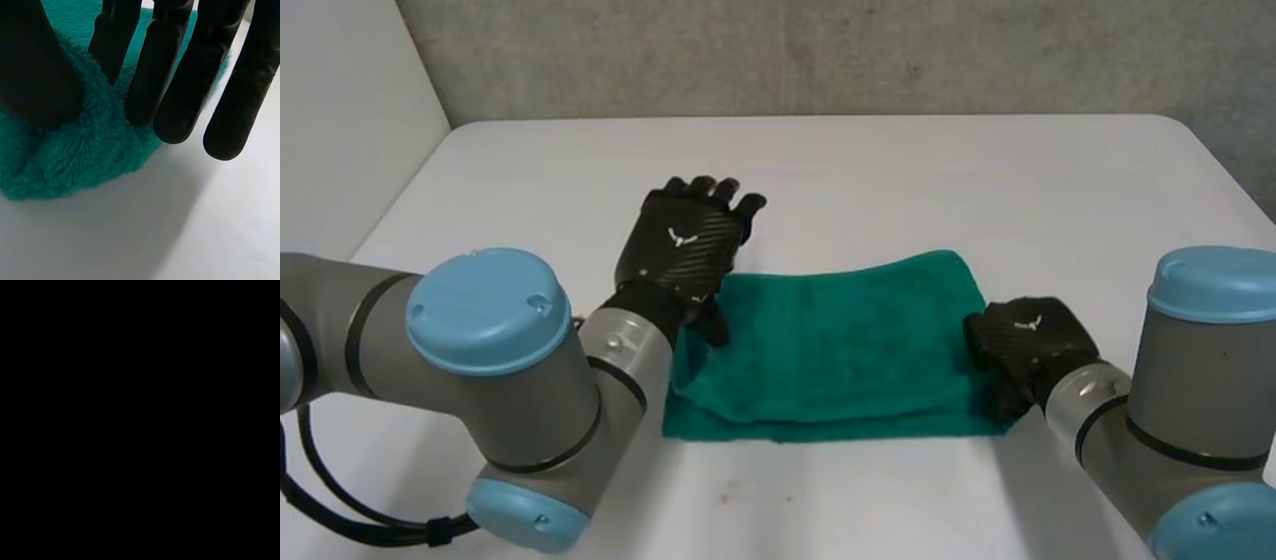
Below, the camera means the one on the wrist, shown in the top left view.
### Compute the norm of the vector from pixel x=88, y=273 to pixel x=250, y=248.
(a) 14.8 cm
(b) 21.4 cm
a

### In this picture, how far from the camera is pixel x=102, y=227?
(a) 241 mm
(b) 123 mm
a

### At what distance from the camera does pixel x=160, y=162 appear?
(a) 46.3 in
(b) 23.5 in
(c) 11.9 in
c

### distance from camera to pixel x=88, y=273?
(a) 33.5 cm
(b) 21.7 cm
b

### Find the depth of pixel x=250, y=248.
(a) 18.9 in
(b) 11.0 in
b

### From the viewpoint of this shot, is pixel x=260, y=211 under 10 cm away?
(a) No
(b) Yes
a

